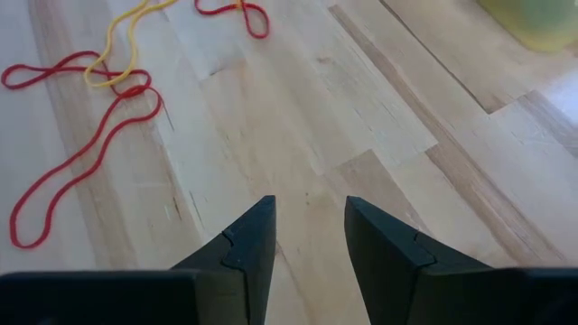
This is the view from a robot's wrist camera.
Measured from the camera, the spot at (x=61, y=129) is 24 centimeters away.
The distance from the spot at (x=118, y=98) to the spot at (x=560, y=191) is 33 centimeters.
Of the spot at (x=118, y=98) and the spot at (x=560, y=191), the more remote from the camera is the spot at (x=118, y=98).
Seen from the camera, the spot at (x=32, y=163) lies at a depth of 23 centimeters.
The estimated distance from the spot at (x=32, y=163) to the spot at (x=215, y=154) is 15 centimeters.
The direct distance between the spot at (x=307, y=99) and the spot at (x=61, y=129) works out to 20 centimeters.
